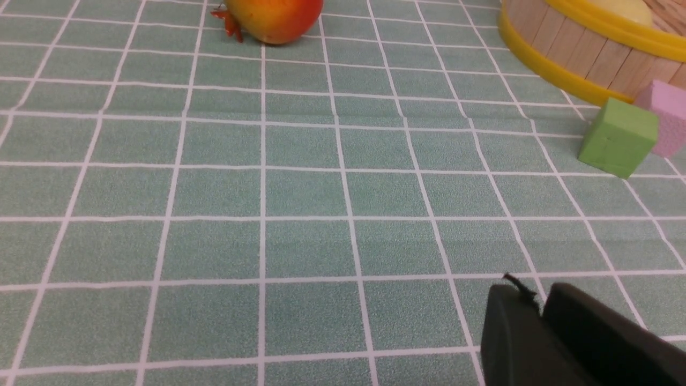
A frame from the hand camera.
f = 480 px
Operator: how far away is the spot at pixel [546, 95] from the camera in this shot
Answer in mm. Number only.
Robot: 377
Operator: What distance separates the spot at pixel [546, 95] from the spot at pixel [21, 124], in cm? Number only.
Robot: 35.6
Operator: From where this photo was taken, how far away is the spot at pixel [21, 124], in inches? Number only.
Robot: 10.8
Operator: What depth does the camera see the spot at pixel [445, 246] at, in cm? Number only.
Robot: 26.0
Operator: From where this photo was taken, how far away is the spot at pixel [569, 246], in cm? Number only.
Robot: 27.4
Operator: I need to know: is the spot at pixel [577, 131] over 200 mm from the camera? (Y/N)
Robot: Y
